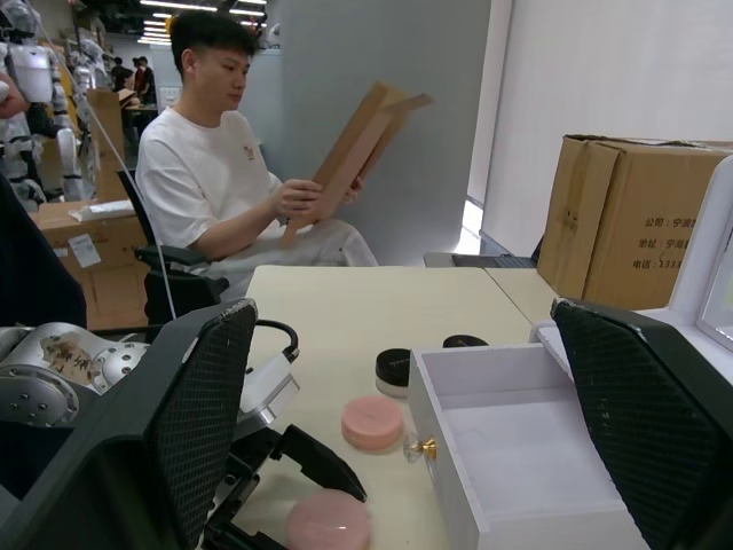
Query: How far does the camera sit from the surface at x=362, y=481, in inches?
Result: 13.4 in, roughly.
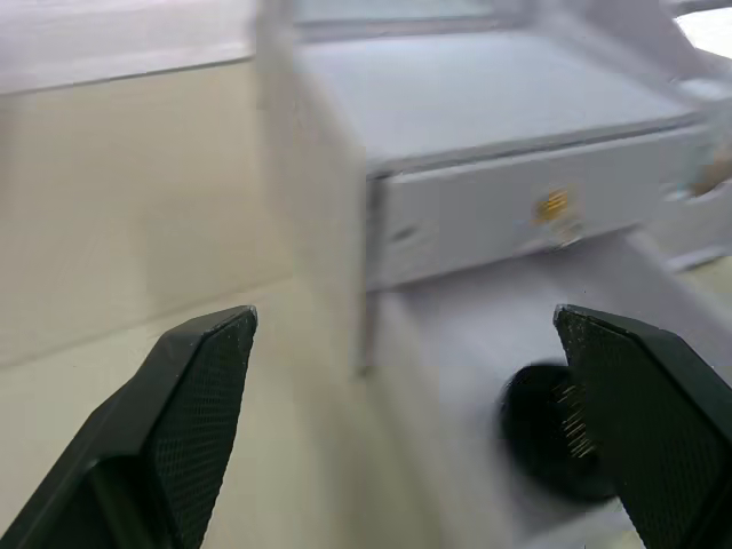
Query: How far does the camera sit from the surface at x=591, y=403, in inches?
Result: 3.4 in, roughly.
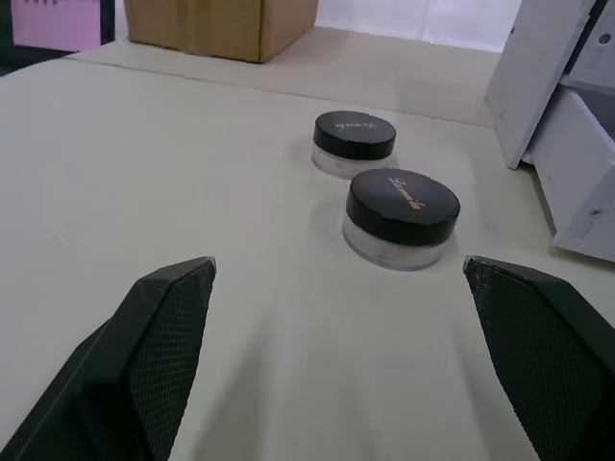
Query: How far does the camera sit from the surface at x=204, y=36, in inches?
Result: 16.3 in, roughly.
